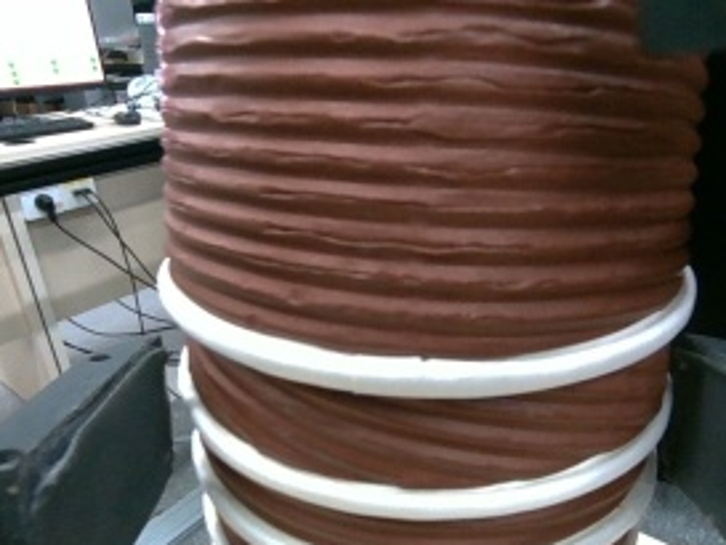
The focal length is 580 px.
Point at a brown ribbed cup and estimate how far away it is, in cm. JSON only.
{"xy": [429, 152], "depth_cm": 4.9}
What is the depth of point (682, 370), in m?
0.084
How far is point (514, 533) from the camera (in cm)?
6.5
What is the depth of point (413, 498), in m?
0.060
